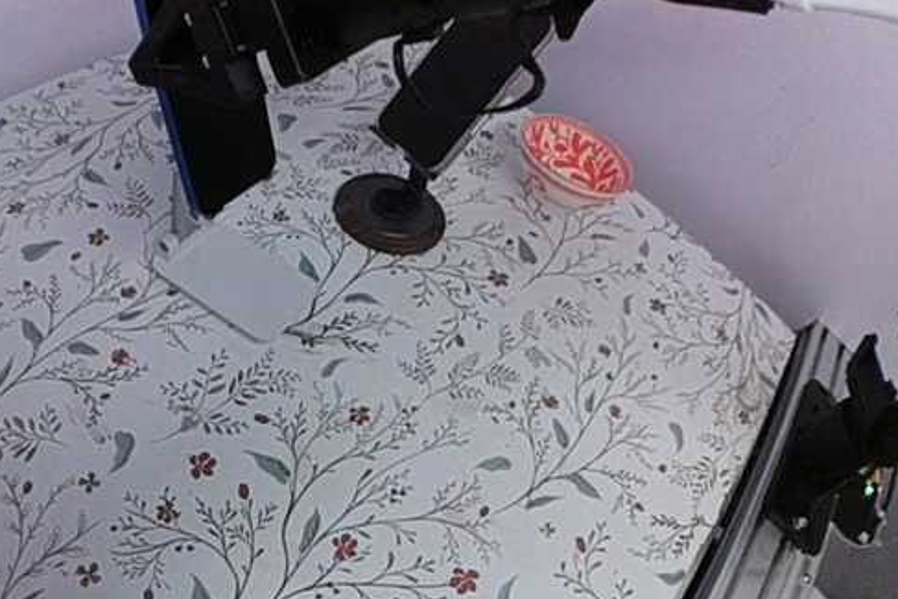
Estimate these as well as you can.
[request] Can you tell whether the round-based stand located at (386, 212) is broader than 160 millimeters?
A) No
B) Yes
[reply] A
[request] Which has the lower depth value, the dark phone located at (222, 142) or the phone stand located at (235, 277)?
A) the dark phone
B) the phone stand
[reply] A
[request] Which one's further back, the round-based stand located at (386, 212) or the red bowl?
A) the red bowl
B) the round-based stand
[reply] A
